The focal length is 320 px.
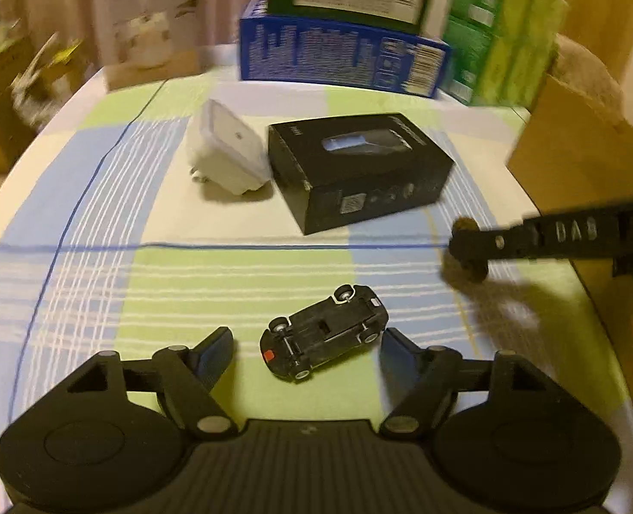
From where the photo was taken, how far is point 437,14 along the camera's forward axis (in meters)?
0.385

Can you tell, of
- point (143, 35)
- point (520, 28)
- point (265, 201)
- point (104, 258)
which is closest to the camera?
point (104, 258)

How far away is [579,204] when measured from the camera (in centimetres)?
22.4

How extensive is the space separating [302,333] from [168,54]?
390 millimetres

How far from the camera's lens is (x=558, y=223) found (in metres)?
0.102

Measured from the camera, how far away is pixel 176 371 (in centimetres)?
8.1

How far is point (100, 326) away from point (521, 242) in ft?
0.755

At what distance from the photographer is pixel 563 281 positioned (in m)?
0.229

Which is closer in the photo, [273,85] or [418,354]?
[418,354]

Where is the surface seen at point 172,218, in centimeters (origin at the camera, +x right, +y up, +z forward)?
(-10.2, 2.7, 21.1)

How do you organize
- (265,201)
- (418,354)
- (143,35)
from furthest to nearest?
1. (143,35)
2. (265,201)
3. (418,354)

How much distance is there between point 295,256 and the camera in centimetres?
20.7

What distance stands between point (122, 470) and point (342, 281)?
0.170m

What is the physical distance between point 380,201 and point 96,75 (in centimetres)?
47.8

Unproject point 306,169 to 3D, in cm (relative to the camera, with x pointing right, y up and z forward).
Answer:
(-0.6, 5.4, 19.3)

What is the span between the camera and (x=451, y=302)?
20.1 cm

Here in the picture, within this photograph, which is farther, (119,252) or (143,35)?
(143,35)

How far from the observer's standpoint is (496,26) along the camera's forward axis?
0.312 m

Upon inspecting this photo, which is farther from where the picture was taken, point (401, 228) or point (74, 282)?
point (401, 228)

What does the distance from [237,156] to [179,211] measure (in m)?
0.060

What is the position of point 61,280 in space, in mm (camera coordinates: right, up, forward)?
(-173, -16, 167)

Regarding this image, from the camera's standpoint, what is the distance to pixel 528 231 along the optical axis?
0.395 ft

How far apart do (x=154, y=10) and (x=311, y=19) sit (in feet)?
0.637
